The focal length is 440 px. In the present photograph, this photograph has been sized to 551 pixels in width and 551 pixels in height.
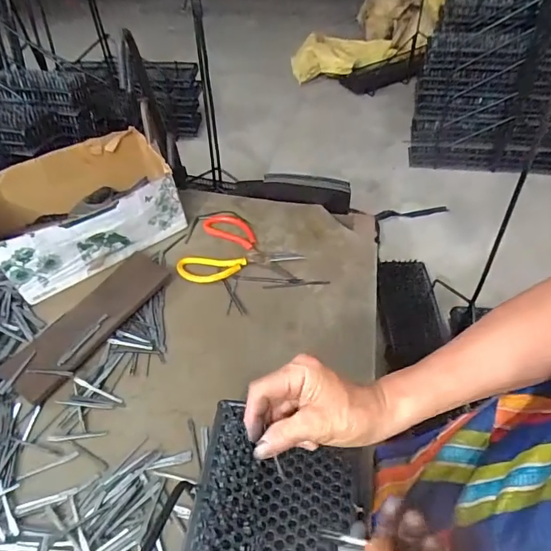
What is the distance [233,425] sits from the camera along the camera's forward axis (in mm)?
430

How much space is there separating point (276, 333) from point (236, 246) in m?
0.185

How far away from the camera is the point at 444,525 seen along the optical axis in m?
0.398

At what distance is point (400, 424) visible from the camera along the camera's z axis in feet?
1.125

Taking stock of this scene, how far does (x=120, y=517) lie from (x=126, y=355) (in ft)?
0.670

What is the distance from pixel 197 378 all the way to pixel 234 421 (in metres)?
0.138

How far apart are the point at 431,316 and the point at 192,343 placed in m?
0.807

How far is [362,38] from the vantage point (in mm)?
2384

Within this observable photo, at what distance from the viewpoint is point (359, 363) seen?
54.1 cm

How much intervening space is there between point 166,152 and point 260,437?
20.80 inches

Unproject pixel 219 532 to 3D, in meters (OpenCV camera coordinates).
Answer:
(-0.048, 0.219, 0.366)

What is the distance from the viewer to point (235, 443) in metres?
0.417

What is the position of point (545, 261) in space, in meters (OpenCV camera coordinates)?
(0.880, -0.044, 1.491)

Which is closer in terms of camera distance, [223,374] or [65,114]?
[223,374]

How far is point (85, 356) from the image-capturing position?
1.882 feet

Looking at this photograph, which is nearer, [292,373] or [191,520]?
[292,373]

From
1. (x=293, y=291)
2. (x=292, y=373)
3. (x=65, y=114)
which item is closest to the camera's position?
(x=292, y=373)

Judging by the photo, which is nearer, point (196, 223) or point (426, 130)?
point (196, 223)

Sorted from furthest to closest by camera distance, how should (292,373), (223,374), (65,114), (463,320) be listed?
(65,114) > (463,320) > (223,374) > (292,373)

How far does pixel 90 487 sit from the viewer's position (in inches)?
18.28

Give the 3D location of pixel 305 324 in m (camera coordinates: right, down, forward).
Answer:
(0.039, 0.066, 0.597)

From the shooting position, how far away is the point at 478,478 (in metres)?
0.376

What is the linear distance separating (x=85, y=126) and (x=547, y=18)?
135.3 centimetres
